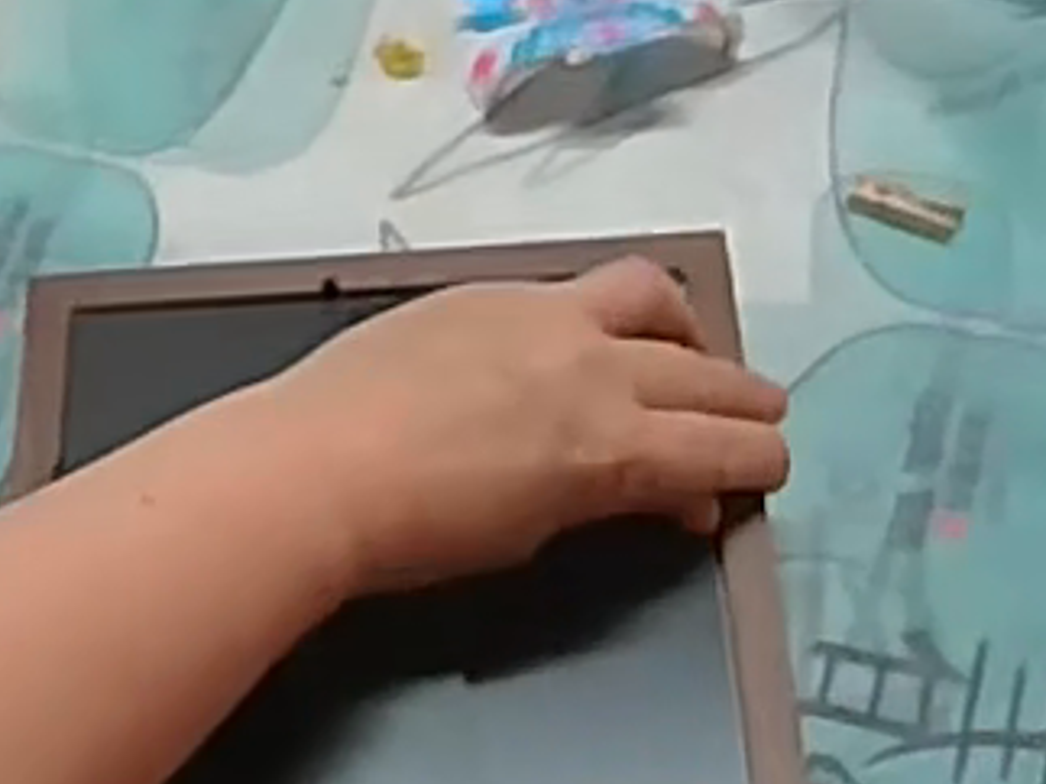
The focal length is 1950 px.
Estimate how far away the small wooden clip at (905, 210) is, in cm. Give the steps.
Endpoints: (846, 191), (961, 228)
Physical size ≈ 3.7 cm
Size in pixels = sqrt((961 - 846)^2 + (228 - 191)^2) = 121 px
Distance = focal length * physical size / size in pixels = 1950 * 3.7 / 121 = 59.6 cm
